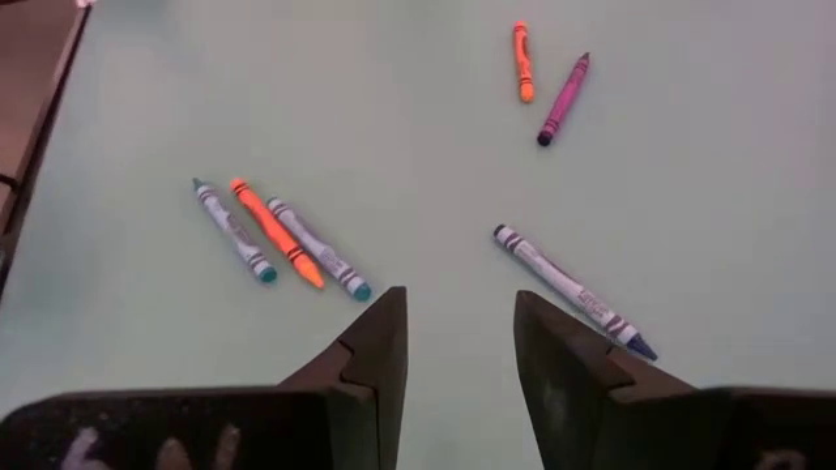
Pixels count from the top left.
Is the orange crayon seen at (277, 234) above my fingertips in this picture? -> Yes.
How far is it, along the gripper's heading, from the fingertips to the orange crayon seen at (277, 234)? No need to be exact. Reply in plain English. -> The gripper's remaining advance to be level with the orange crayon seen at (277, 234) is 11 cm.
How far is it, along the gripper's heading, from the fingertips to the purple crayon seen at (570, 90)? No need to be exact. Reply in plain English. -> The gripper's remaining advance to be level with the purple crayon seen at (570, 90) is 19 cm.
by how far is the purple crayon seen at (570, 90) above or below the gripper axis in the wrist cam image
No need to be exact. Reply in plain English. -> The end-effector-frame vertical offset from the gripper line to the purple crayon seen at (570, 90) comes out to 5 cm up.
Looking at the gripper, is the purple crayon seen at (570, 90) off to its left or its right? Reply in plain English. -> In this image, the purple crayon seen at (570, 90) sits on the gripper's right.
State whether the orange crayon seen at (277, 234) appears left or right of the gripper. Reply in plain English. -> To reach the orange crayon seen at (277, 234), the hand has to go left.
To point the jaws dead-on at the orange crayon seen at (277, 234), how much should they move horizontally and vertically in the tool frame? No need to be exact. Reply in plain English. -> To center the orange crayon seen at (277, 234) on the tool axis, the gripper moves 9 cm left and 2 cm down.
